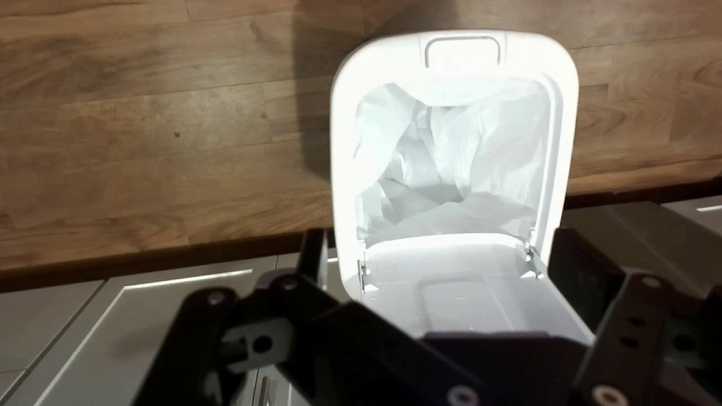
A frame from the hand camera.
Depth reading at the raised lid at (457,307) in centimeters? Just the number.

54.4

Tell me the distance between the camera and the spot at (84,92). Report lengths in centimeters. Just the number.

99.7

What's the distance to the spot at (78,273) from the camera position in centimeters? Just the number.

115.4

